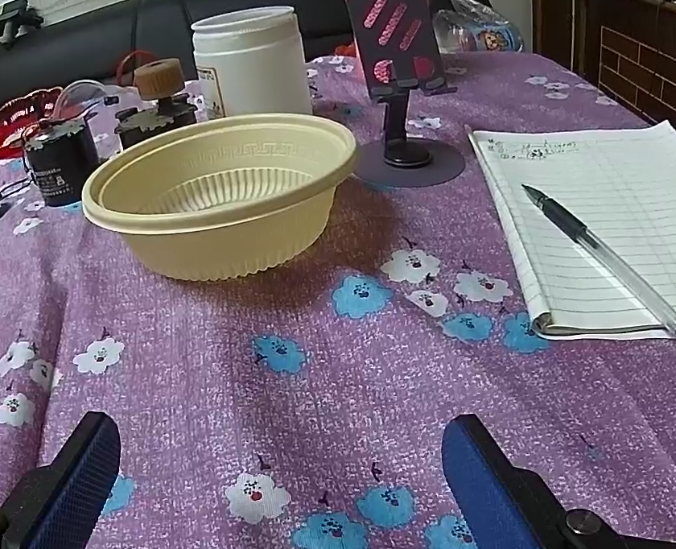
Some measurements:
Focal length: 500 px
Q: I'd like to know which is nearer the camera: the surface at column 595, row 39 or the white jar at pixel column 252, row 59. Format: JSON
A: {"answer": "white jar at pixel column 252, row 59"}
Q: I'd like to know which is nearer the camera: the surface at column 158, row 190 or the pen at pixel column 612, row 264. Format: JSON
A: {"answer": "pen at pixel column 612, row 264"}
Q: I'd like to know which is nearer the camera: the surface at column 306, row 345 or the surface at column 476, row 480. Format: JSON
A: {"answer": "surface at column 476, row 480"}
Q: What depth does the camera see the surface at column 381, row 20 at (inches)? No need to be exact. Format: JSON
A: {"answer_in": 11}
